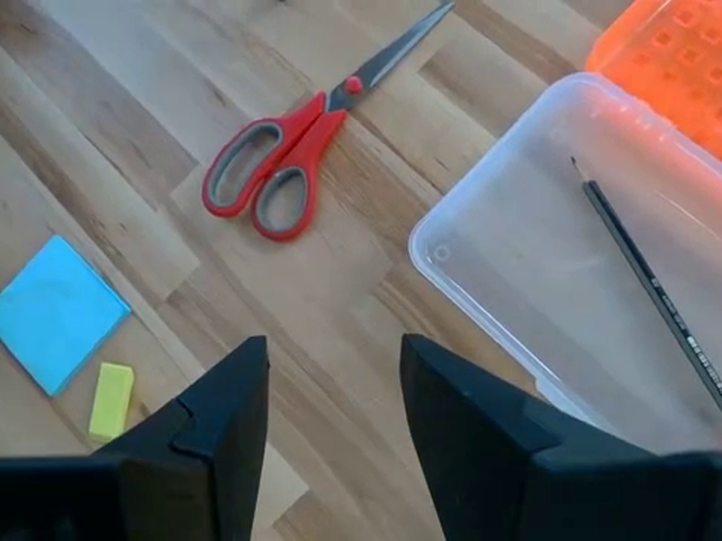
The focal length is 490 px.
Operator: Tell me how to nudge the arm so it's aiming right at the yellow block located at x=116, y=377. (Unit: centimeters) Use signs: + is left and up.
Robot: (+12.4, -11.4)
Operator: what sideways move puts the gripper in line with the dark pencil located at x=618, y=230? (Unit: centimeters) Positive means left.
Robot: -16.6
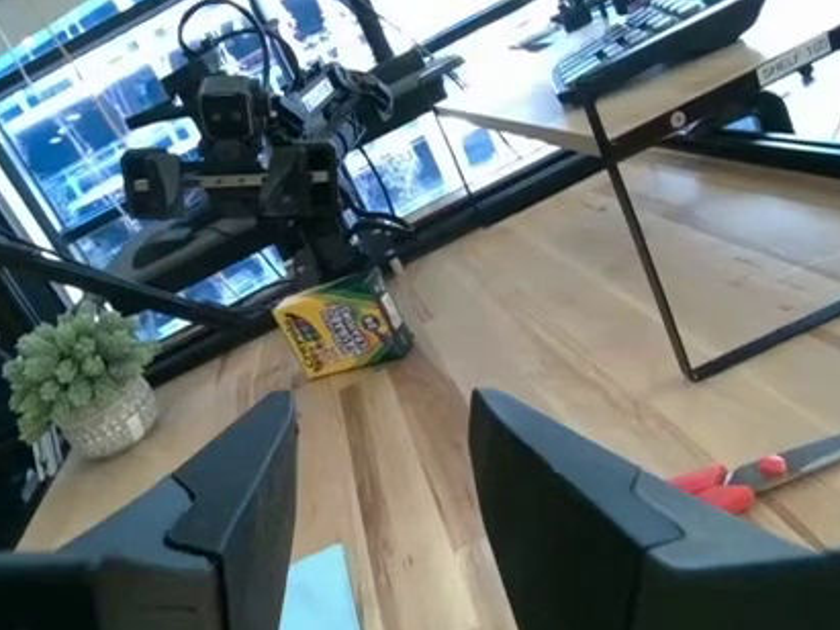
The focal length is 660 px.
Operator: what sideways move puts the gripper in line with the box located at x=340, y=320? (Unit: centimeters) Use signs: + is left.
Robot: +0.6
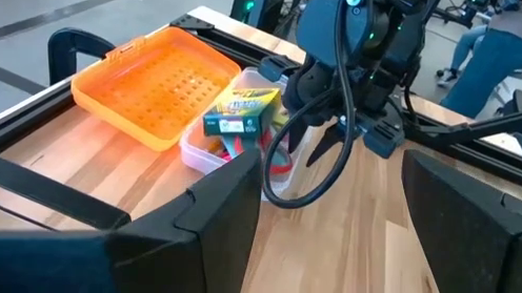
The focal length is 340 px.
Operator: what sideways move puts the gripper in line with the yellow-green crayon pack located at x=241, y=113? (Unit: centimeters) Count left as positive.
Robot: +8.6
